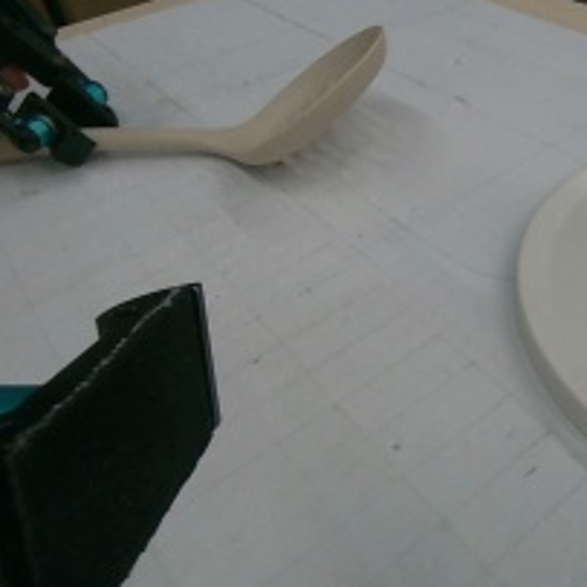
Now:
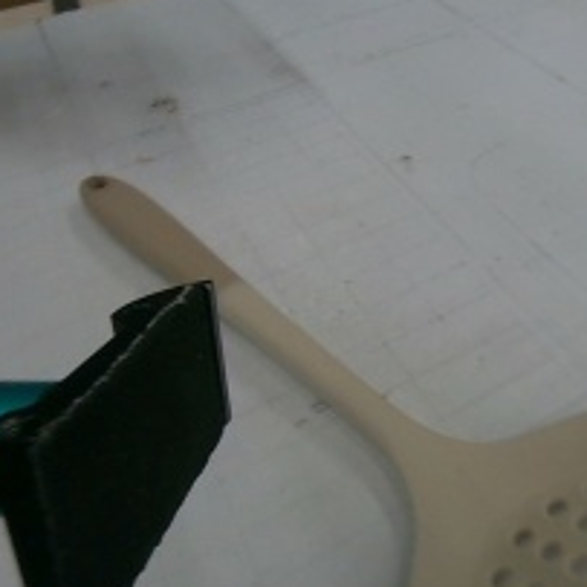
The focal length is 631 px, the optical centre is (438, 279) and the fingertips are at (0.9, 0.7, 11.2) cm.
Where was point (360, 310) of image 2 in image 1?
[235, 293]
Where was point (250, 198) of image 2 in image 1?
[132, 213]
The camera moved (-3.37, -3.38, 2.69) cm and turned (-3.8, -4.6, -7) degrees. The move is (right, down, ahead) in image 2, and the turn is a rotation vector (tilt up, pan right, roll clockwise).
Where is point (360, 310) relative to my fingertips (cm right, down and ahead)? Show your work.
In image 1: (235, 293)
Lens distortion: small
Corrected for the turn = (235, 293) rotated by (3.8, 4.6, 7) degrees = (292, 230)
Shift in y = 230 − 310 = -80 px
Pixels from centre = 230 − 279 = -49 px
Depth = (focal length × move down − pixels from centre × move ahead) / shift = (631 × (-3.38) − (-49) × 2.69) / (-80) = (-2132.78 − (-131.81)) / (-80) = -2000.97 / (-80) = 25.0 cm
Right of the camera = (x − centre x) × depth / focal length = (360 − 438) × 25.0 / 631 = -3.1 cm
Down from the camera = (y − centre y) × depth / focal length = (310 − 279) × 25.0 / 631 = 1.2 cm
Offset = (right, down, depth) − fingertips = (-3.1, 1.2, 25.0) − (0.9, 0.7, 11.2) = (-4.0, 0.5, 13.8) cm
Would closing now pinch that exact spot? no
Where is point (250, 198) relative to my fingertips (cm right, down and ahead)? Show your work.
In image 1: (132, 213)
Lens distortion: small
Corrected for the turn = (132, 213) rotated by (3.8, 4.6, 7) degrees = (202, 140)
Shift in y = 140 − 198 = -58 px
Pixels from centre = 140 − 279 = -139 px
Depth = (focal length × move down − pixels from centre × move ahead) / shift = (631 × (-3.38) − (-139) × 2.69) / (-58) = (-2132.78 − (-373.91)) / (-58) = -1758.87 / (-58) = 30.3 cm
Right of the camera = (x − centre x) × depth / focal length = (250 − 438) × 30.3 / 631 = -9.0 cm
Down from the camera = (y − centre y) × depth / focal length = (198 − 279) × 30.3 / 631 = -3.9 cm
Offset = (right, down, depth) − fingertips = (-9.0, -3.9, 30.3) − (0.9, 0.7, 11.2) = (-9.9, -4.6, 19.1) cm
Would closing now pinch that exact spot? no
